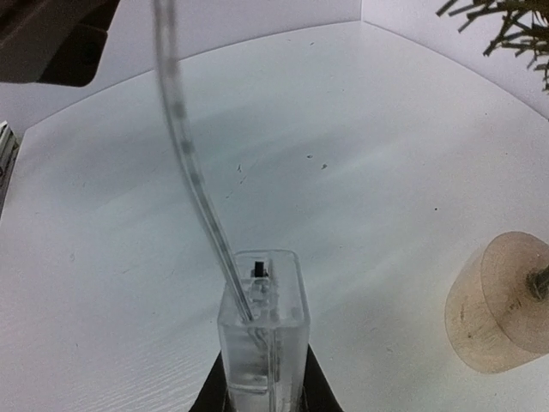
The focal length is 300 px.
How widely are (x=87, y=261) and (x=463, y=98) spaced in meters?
0.46

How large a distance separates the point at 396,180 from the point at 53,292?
0.969ft

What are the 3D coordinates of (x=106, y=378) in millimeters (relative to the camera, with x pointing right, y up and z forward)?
(-101, -108, 144)

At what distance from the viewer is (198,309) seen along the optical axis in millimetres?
174

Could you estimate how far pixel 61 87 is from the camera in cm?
37.7

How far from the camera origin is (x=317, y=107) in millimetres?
310

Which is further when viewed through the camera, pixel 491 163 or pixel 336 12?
pixel 336 12

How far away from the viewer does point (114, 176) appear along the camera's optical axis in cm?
26.7

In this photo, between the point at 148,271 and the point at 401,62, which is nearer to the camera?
the point at 148,271

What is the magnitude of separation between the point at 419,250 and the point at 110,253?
0.23m

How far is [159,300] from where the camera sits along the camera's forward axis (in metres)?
0.18

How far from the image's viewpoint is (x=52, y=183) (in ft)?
0.90

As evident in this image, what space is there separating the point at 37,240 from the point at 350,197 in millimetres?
287

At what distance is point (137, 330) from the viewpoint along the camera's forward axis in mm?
166

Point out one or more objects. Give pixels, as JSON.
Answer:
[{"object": "small clear box", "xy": [262, 322]}, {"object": "clear wire", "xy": [184, 146]}]

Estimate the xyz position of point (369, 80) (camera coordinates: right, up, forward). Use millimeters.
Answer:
(132, 166, 348)

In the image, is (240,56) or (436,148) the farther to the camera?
(240,56)

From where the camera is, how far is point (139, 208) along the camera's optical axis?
23.5cm
